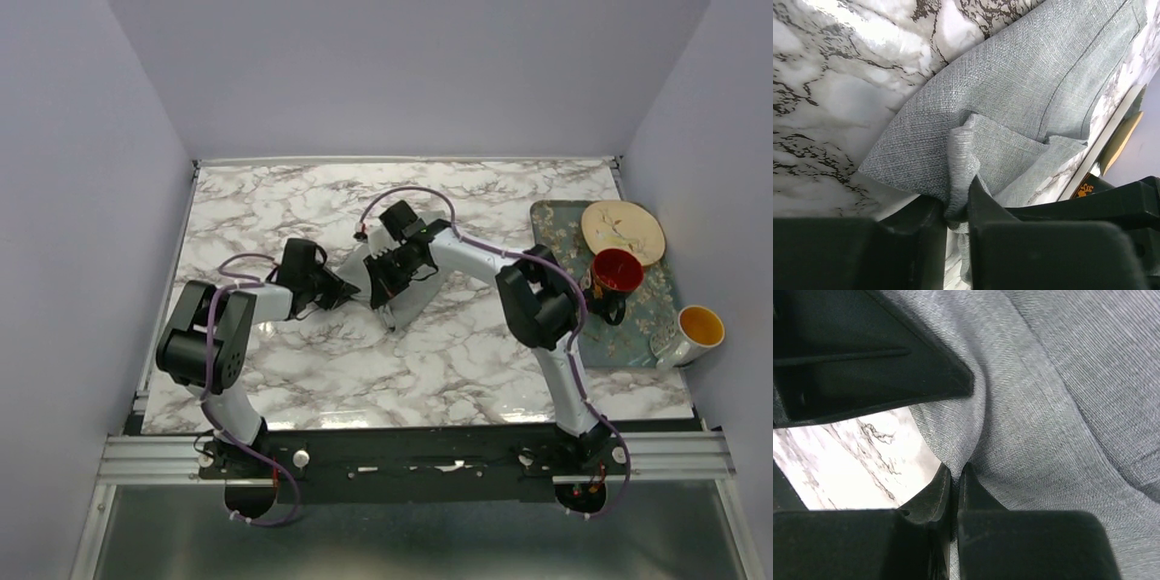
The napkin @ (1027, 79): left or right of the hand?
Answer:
Right.
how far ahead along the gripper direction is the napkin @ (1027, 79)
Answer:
Approx. 5 cm.
